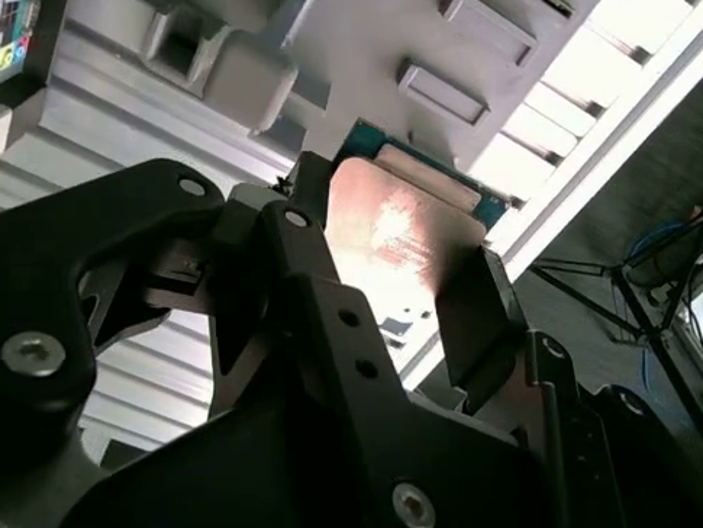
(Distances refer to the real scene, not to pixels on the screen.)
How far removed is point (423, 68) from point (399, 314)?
0.223m

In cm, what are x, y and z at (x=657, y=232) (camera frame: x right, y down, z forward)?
(73.9, -7.5, 138.0)

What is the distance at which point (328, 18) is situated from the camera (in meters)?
0.334

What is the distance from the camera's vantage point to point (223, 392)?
0.333 ft

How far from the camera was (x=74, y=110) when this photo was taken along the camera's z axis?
37.9 centimetres

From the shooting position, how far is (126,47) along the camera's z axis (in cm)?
35.4

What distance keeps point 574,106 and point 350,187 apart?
282mm

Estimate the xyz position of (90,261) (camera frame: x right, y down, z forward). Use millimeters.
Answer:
(-36, 0, 79)

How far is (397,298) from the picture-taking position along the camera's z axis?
0.519 ft

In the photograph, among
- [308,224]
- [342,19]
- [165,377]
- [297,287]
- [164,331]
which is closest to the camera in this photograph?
[297,287]

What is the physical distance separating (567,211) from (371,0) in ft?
0.654

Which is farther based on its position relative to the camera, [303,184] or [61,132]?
[61,132]

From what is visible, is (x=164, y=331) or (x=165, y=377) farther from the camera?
(x=165, y=377)

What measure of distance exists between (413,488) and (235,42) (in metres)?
0.186

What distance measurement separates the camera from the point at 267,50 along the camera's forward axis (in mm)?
215

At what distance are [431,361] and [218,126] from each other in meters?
0.262

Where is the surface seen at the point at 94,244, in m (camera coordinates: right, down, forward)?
(-0.036, -0.003, 0.081)

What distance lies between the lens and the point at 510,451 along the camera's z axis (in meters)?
0.086

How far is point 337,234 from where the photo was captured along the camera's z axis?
0.145 metres

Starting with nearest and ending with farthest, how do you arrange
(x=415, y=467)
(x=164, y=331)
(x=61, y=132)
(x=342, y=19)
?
(x=415, y=467) < (x=342, y=19) < (x=61, y=132) < (x=164, y=331)

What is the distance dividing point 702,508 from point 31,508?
9.3cm

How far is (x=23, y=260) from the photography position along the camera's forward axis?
73 mm

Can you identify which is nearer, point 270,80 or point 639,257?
point 270,80
